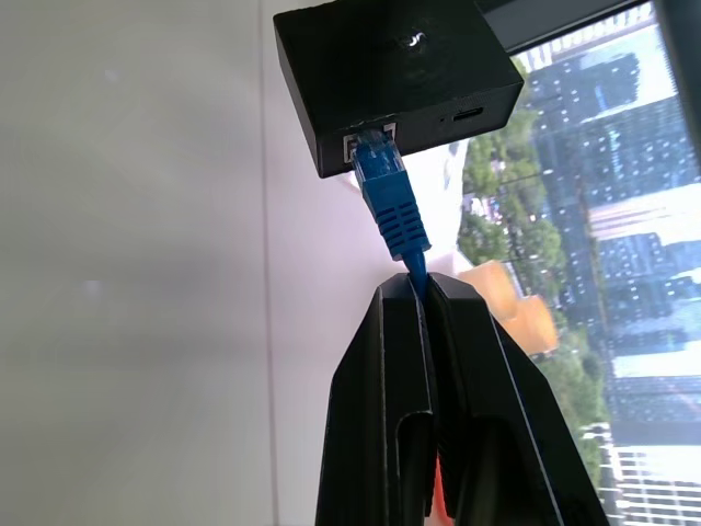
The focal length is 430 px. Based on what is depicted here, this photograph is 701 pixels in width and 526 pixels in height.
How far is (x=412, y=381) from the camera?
6.4 centimetres

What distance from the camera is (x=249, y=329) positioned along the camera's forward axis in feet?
0.81

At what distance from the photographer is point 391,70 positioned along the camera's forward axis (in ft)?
0.33

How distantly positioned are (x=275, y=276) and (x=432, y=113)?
199 mm

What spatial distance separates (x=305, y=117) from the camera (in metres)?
0.10

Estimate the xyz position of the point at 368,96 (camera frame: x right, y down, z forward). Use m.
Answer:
(0.005, -0.038, 0.099)

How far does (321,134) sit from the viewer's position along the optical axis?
0.10 meters

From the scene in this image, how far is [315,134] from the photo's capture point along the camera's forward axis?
0.315ft

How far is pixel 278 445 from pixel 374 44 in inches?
8.49

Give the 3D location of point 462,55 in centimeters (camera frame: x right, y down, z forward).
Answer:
(2.8, -4.9, 10.2)

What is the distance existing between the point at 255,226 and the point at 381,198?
0.643ft

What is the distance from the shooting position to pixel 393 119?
3.92 inches

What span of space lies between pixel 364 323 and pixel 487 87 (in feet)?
0.21

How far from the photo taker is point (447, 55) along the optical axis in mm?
102

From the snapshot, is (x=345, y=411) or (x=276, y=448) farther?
(x=276, y=448)

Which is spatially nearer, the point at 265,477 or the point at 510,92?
the point at 510,92

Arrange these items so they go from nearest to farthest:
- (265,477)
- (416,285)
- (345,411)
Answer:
1. (345,411)
2. (416,285)
3. (265,477)

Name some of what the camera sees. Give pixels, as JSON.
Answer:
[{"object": "blue Ethernet cable", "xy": [390, 204]}]
